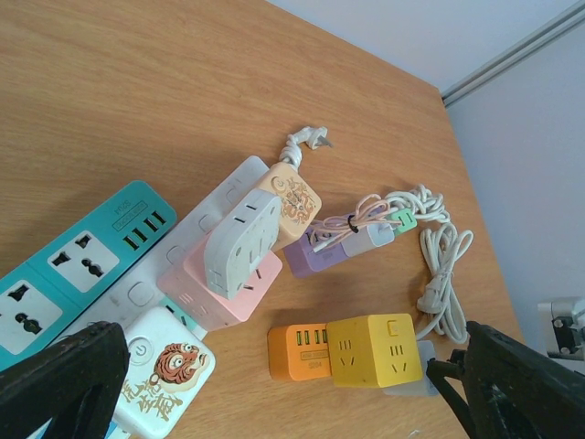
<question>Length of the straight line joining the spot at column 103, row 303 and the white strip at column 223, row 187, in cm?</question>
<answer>14.6</answer>
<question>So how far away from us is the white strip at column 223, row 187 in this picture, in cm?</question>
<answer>34.2</answer>
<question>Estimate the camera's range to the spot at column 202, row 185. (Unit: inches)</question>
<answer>14.3</answer>
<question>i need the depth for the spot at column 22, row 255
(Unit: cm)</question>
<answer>25.4</answer>
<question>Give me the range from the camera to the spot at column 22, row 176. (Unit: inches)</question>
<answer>10.7</answer>
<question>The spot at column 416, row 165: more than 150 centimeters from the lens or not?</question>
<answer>no</answer>
